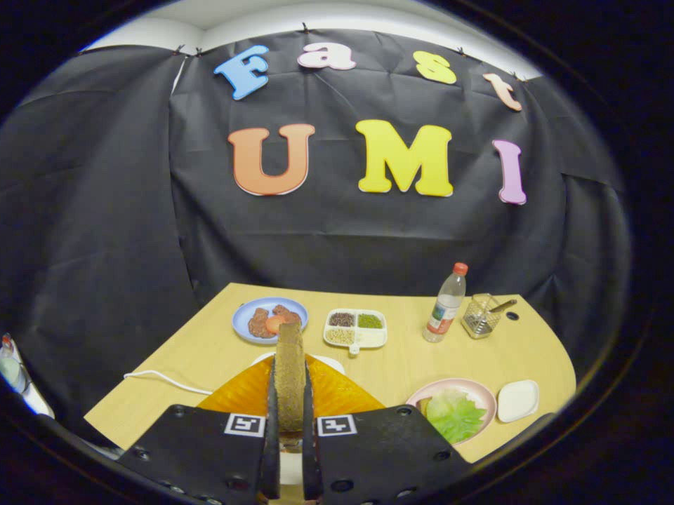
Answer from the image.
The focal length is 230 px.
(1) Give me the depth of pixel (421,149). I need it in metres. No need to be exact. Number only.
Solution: 0.73
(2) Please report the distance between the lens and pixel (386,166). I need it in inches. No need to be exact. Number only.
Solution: 30
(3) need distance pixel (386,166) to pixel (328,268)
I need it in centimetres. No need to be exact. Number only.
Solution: 50
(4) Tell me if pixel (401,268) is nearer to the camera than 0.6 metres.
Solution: Nope.
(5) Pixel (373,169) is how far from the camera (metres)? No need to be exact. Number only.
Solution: 0.77
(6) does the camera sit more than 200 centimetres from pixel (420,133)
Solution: Nope.
